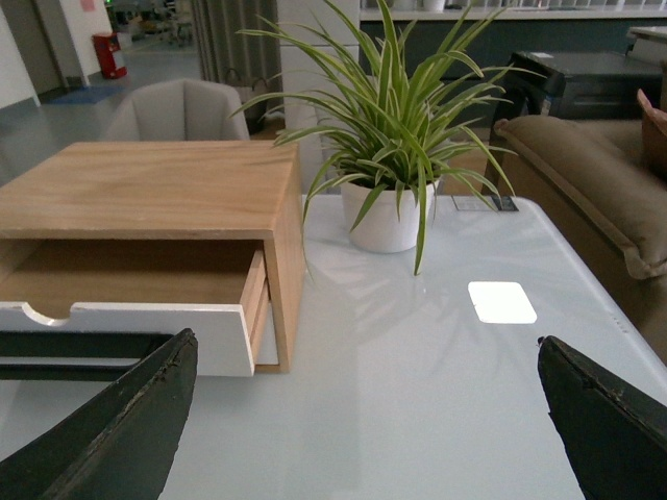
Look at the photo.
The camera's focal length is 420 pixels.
**Question:** How far from pixel (x=216, y=160) is the brown sofa at (x=594, y=177)?
A: 1.914 m B: 5.854 m C: 3.347 m D: 1.095 m
**Answer:** D

**Question:** How far from pixel (x=484, y=282) is pixel (x=289, y=458)?
A: 0.416 m B: 0.756 m C: 2.499 m D: 1.374 m
**Answer:** A

**Question:** How far from pixel (x=16, y=415) is pixel (x=286, y=38)?
A: 0.114 m B: 0.588 m C: 0.341 m D: 0.197 m
**Answer:** B

**Question:** How far from pixel (x=166, y=182) is pixel (x=67, y=454)?
A: 0.474 m B: 0.153 m C: 0.269 m
**Answer:** A

**Question:** What distance separates the brown sofa at (x=594, y=177) from the camera?
A: 1.169 m B: 2.559 m
**Answer:** A

**Question:** how about pixel (x=484, y=282), is it farther than 1.4 m from the camera
A: Yes B: No
**Answer:** B

**Question:** the depth at pixel (x=16, y=415)?
A: 0.465 m B: 0.730 m
**Answer:** A

